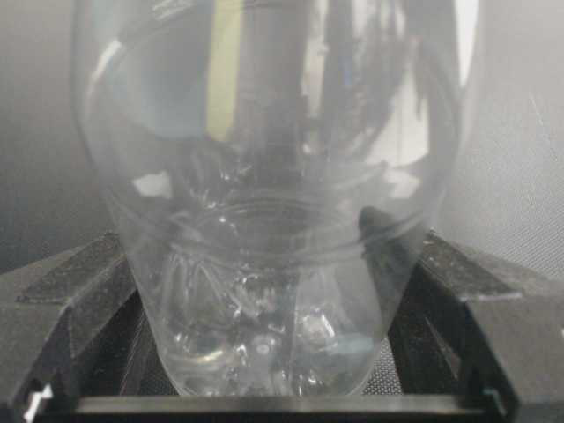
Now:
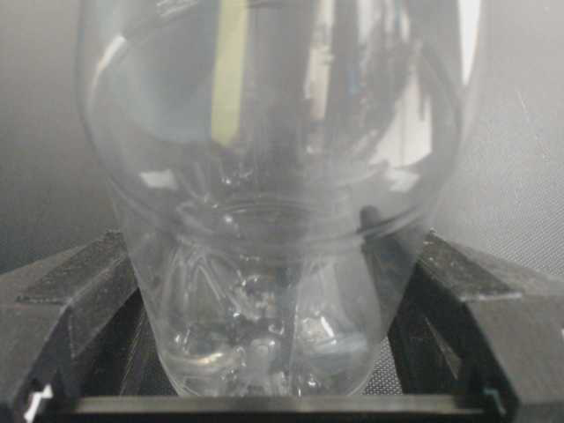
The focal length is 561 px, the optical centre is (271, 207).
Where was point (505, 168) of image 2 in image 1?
[515, 171]
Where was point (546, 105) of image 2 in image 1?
[556, 106]
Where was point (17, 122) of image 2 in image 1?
[17, 125]
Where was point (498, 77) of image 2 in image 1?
[506, 77]
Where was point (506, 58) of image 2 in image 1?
[514, 59]
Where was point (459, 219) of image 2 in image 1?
[469, 223]
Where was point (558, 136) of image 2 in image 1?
out of view
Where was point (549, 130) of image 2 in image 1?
[560, 132]
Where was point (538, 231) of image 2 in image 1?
[551, 235]
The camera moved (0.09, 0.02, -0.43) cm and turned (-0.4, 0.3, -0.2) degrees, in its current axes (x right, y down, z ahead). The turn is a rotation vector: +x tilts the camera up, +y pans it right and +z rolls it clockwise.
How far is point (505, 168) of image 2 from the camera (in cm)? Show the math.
Match in image 1: (515, 171)
Lens distortion: small
Corrected for the turn = (515, 171) rotated by (0.4, -0.3, 0.2) degrees = (512, 168)
Parallax in x = 512 - 505 = 7 px, too small to triangulate
Depth by eye: about 20.0 cm
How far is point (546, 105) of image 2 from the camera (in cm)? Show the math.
Match in image 1: (556, 106)
Lens distortion: small
Corrected for the turn = (556, 106) rotated by (0.4, -0.3, 0.2) degrees = (553, 103)
Parallax in x = 553 - 546 = 7 px, too small to triangulate
Depth by eye: about 21.5 cm
